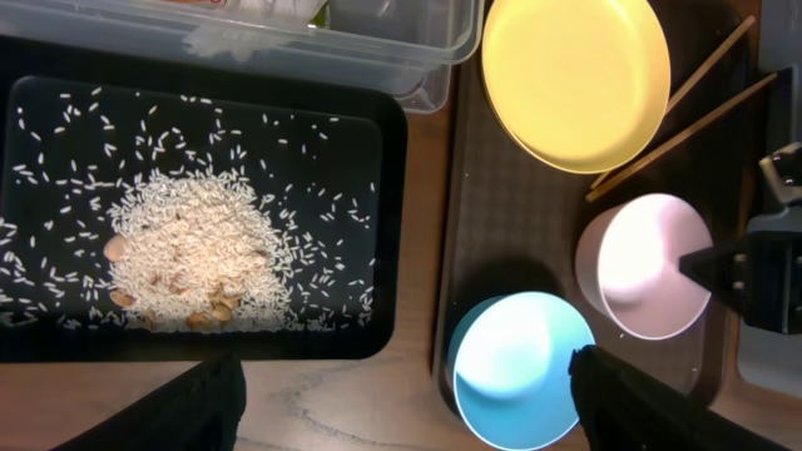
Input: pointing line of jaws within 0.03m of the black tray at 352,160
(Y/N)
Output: N.
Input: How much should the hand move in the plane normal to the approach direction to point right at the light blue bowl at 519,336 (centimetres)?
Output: Right by 9.8cm; down by 16.2cm.
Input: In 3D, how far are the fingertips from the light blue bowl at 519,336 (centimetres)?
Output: Approx. 27.4cm.
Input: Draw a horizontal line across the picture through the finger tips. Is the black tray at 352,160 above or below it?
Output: Above.
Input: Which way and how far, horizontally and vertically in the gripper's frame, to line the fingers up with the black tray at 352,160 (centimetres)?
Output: Left by 4.0cm; down by 2.1cm.
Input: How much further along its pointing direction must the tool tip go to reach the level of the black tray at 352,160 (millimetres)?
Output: Approx. 236mm.
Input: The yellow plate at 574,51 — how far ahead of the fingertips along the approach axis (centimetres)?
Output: Approx. 32.5cm.
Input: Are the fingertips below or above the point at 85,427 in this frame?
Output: Above.
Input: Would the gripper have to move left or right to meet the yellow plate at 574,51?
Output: Right.
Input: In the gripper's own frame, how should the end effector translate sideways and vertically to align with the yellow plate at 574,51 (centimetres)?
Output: Right by 15.3cm; up by 5.3cm.
